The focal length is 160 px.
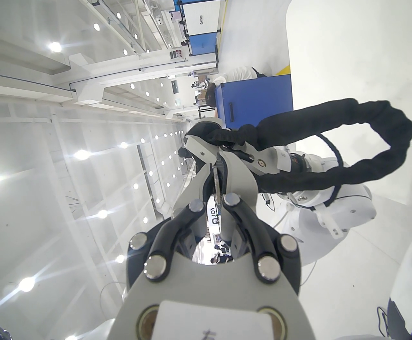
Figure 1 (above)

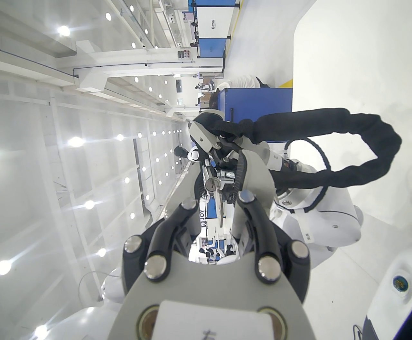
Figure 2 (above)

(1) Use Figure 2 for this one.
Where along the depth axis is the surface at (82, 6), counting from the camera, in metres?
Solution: 3.826m.
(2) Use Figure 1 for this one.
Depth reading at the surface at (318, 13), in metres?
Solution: 0.390m.
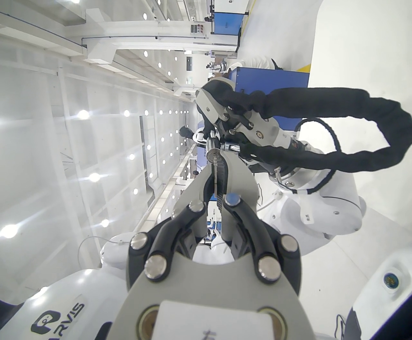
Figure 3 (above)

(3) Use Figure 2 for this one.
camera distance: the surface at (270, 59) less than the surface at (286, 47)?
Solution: No.
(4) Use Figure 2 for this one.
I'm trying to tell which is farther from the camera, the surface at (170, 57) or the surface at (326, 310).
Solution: The surface at (170, 57).
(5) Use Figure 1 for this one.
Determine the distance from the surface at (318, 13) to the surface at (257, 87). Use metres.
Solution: 0.692m.
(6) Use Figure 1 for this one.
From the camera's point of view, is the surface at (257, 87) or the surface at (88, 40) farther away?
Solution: The surface at (88, 40).
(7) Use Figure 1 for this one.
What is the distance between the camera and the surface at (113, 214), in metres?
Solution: 4.944m.
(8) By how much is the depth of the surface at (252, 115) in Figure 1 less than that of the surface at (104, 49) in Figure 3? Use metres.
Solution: 3.213m.
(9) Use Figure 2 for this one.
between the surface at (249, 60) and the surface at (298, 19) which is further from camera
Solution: The surface at (249, 60).
